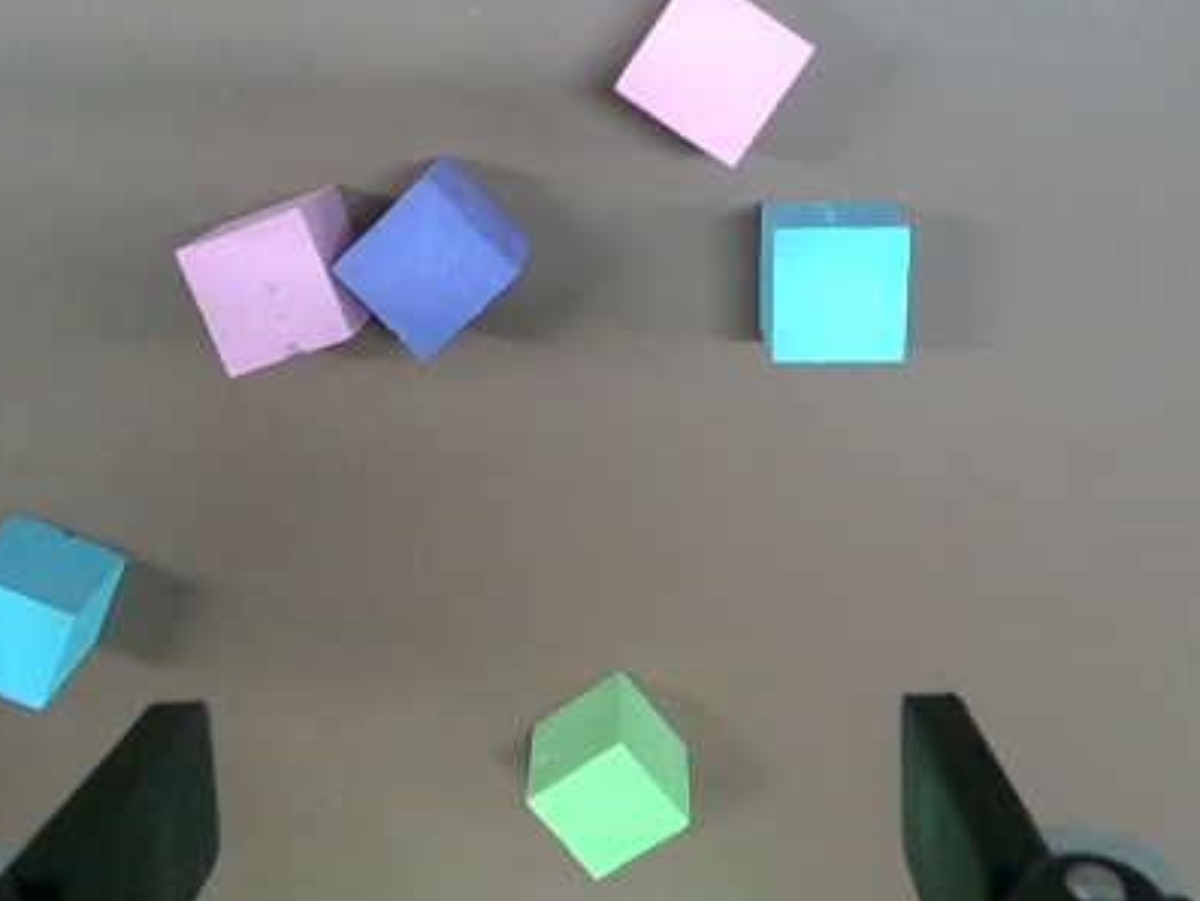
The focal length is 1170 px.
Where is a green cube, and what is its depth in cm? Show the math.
Location: (609, 787)
Edges: (562, 708), (654, 846)
Size in pixels = sqrt((654 - 562)**2 + (846 - 708)**2) = 166 px
Actual size ~ 8.3 cm
Distance from the camera = focal length * actual size / size in pixels = 1170 * 8.3 / 166 = 58.5 cm
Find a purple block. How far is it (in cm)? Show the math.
Location: (433, 264)
Edges: (386, 211), (483, 307)
Size in pixels = sqrt((483 - 386)**2 + (307 - 211)**2) = 136 px
Actual size ~ 5.8 cm
Distance from the camera = focal length * actual size / size in pixels = 1170 * 5.8 / 136 = 49.9 cm
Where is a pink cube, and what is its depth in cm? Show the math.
Location: (714, 68)
Edges: (653, 25), (776, 108)
Size in pixels = sqrt((776 - 653)**2 + (108 - 25)**2) = 148 px
Actual size ~ 6.0 cm
Distance from the camera = focal length * actual size / size in pixels = 1170 * 6.0 / 148 = 47.4 cm
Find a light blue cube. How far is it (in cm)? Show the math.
Location: (835, 258)
Edges: (835, 204), (835, 361)
Size in pixels = 361 - 204 = 157 px
Actual size ~ 7.0 cm
Distance from the camera = focal length * actual size / size in pixels = 1170 * 7.0 / 157 = 52.2 cm
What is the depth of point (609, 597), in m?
0.612
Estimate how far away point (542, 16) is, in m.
0.532
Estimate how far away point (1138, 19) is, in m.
0.527
